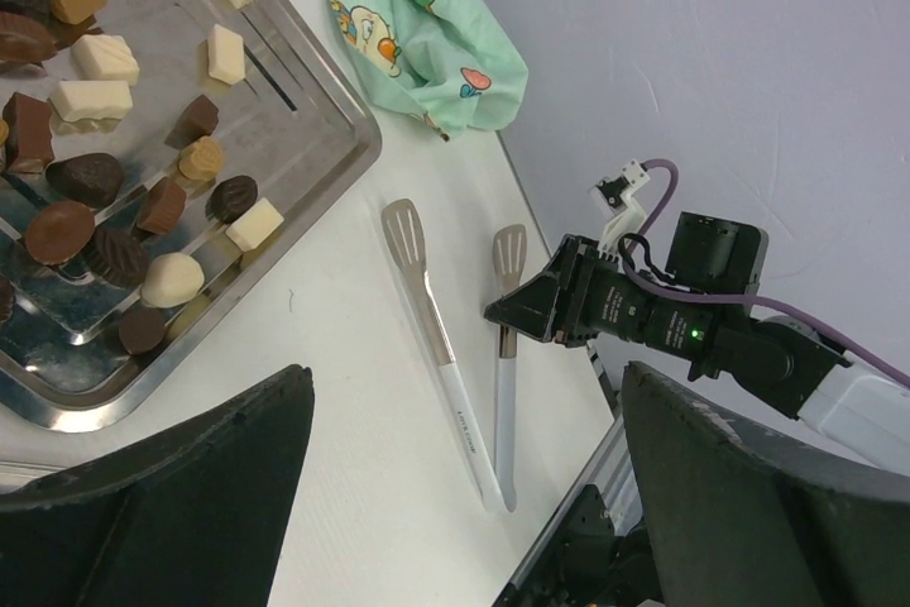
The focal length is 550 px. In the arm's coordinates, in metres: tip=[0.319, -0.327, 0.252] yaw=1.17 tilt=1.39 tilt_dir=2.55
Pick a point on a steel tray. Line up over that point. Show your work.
Steel tray: pixel (297, 135)
Going straight down, the gripper lands at: (148, 463)
Error right in the image: about 0.049 m
Error up in the image: about 0.255 m
Image right, in the arm's axes = (cos(yaw), sin(yaw)) = (cos(1.17), sin(1.17)) = (0.390, 0.921)
Image up, in the arm's axes = (-sin(yaw), cos(yaw)) = (-0.921, 0.390)
Move = error right * image right + error up * image up = 0.049 * (0.390, 0.921) + 0.255 * (-0.921, 0.390) = (-0.216, 0.145) m
New position = tip + move = (0.319, -0.327) + (-0.216, 0.145) = (0.103, -0.182) m
Distance to move = sqrt((-0.216)^2 + 0.145^2) = 0.260 m
Already lined up (within 0.02 m)? 0.260 >= 0.02, so no
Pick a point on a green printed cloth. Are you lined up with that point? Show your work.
Green printed cloth: pixel (435, 57)
Going straight down, the gripper lands at: (148, 463)
Error right in the image: about 0.145 m
Error up in the image: about 0.382 m
Image right, in the arm's axes = (cos(yaw), sin(yaw)) = (cos(1.17), sin(1.17)) = (0.390, 0.921)
Image up, in the arm's axes = (-sin(yaw), cos(yaw)) = (-0.921, 0.390)
Move = error right * image right + error up * image up = 0.145 * (0.390, 0.921) + 0.382 * (-0.921, 0.390) = (-0.295, 0.283) m
New position = tip + move = (0.319, -0.327) + (-0.295, 0.283) = (0.024, -0.044) m
Distance to move = sqrt((-0.295)^2 + 0.283^2) = 0.409 m
Lined up (within 0.02 m)? 0.409 >= 0.02, so no
